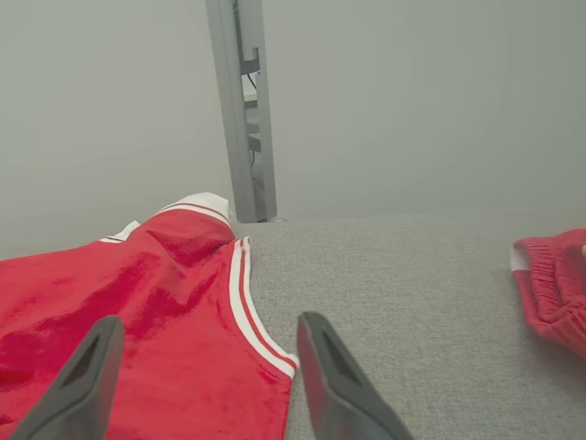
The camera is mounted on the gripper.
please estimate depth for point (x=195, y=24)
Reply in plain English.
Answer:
Roughly 62.5 centimetres from the viewpoint.
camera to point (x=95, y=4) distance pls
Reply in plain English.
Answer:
The depth is 60.2 centimetres.
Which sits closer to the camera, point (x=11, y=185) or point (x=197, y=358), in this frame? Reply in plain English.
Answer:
It's point (x=197, y=358).
